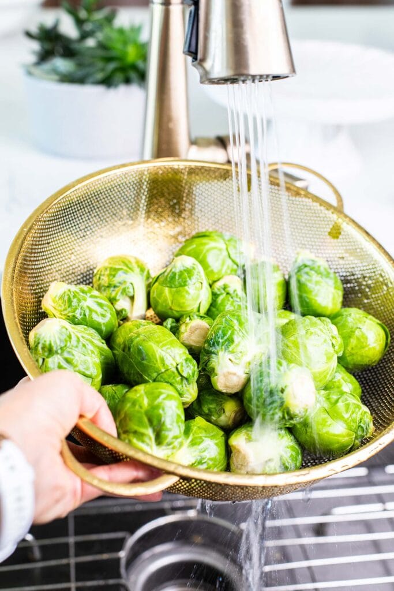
Query: Before I go further, how long is the white ceramic planter at 86,119?
1: 9 cm
2: 13 cm
Result: 2: 13 cm
Query: I'd like to know which is nearer the camera: the white ceramic planter at 86,119 or the colander handle at 116,486.
1: the white ceramic planter
2: the colander handle
Result: 2: the colander handle
